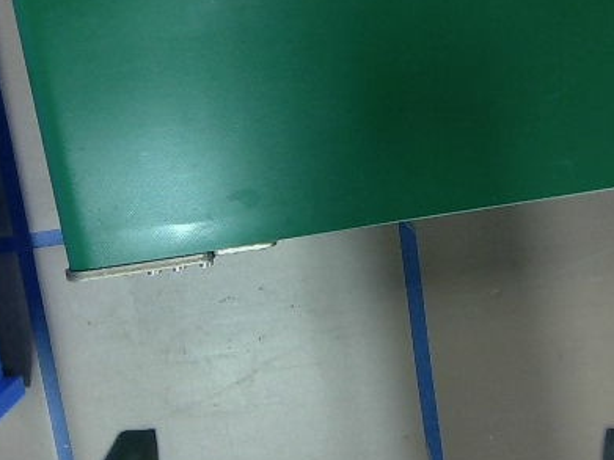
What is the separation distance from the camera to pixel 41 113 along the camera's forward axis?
37.9 centimetres

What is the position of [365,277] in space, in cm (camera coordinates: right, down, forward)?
(3.7, 3.0, 46.1)

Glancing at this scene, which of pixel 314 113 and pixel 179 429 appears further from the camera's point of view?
pixel 179 429

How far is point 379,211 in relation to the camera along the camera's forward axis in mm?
380

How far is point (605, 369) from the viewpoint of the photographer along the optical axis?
0.467m

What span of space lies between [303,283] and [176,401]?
0.114 metres

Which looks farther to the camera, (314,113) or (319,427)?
(319,427)

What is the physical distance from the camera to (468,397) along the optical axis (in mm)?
475

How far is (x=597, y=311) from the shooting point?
46.0cm

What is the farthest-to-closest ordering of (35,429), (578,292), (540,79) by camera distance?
(35,429) > (578,292) > (540,79)

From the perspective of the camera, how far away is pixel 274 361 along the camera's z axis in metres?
0.475

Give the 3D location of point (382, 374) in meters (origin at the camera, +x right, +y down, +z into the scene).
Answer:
(0.049, 0.093, 0.474)

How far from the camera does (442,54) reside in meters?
0.365

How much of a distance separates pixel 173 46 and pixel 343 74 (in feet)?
0.289

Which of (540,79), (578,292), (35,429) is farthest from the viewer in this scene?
(35,429)

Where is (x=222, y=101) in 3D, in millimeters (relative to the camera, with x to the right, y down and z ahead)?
(-44, -67, 375)

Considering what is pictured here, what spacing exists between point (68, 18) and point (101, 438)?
0.894 ft

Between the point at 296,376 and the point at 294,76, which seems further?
the point at 296,376

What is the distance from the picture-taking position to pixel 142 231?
389 millimetres

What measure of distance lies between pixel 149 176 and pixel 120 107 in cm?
3.9

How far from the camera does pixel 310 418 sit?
0.481m

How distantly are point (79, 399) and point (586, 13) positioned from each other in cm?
38.4

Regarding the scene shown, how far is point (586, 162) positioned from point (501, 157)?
0.044 metres
